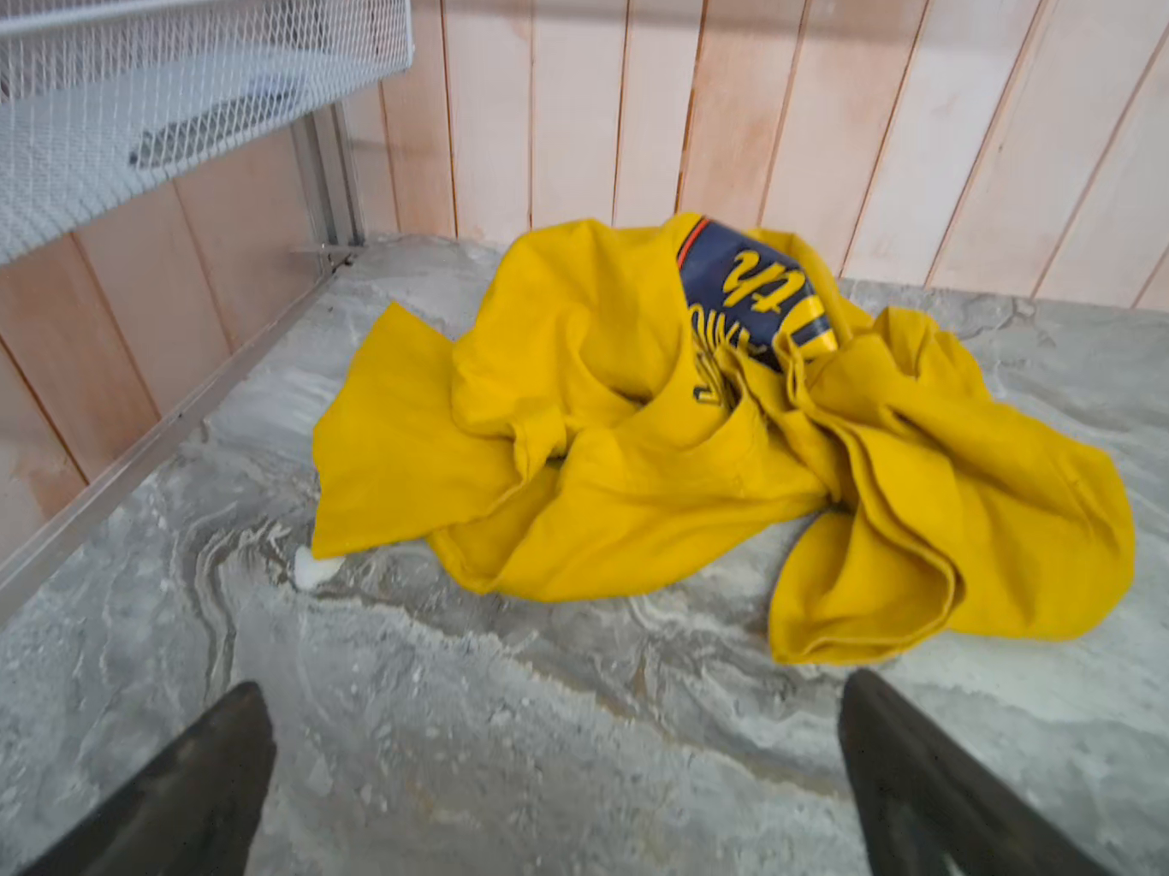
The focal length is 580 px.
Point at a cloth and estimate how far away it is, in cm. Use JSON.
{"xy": [584, 446], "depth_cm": 24.2}
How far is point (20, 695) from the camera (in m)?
0.194
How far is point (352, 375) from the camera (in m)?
0.284
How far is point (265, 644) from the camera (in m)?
0.210
